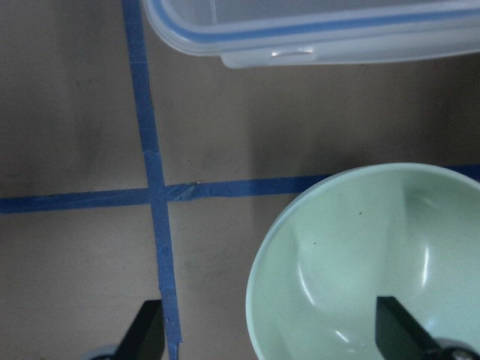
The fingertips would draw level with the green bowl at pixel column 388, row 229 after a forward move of 49 mm.
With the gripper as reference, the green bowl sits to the right.
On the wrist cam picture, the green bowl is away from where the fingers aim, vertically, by 24 mm up.
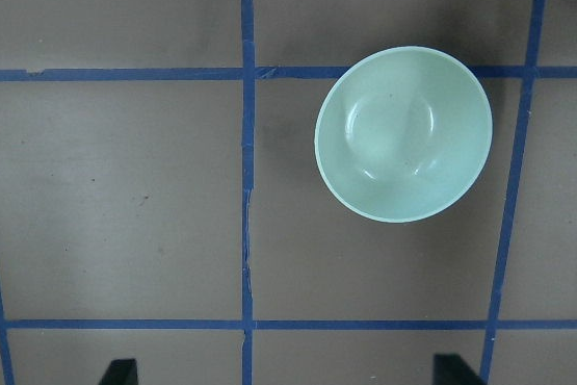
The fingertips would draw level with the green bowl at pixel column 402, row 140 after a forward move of 268 mm.
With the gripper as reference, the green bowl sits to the right.
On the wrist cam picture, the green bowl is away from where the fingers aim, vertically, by 76 mm up.
